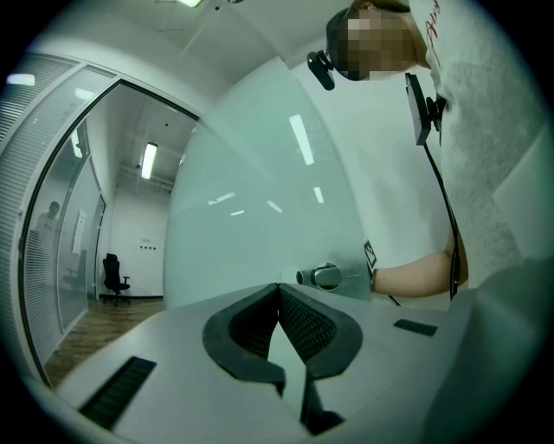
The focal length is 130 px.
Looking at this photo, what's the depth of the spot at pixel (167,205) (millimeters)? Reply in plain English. The camera is separated from the spot at pixel (167,205) by 3250 millimeters.
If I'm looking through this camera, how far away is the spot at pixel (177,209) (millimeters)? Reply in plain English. The range from the camera to the spot at pixel (177,209) is 648 millimeters.
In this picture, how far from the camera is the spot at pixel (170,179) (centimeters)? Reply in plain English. The spot at pixel (170,179) sits 306.3 centimeters from the camera.
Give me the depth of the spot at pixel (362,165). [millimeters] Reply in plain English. The range from the camera to the spot at pixel (362,165) is 363 millimeters.
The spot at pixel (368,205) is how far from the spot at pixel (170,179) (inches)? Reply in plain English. The segment joining the spot at pixel (170,179) and the spot at pixel (368,205) has a length of 174.1 inches.
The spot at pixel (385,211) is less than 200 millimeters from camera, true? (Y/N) N
